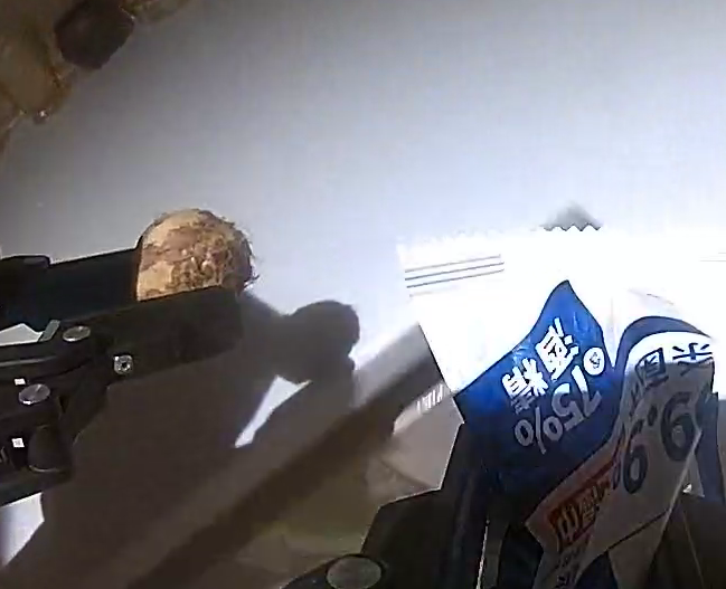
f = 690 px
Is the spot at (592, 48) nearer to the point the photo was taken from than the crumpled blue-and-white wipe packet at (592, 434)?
Nope.
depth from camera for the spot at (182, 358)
The depth is 0.171m.
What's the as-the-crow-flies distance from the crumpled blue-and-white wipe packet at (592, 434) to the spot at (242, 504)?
Approximately 0.182m.
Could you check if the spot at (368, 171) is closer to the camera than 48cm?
Yep.
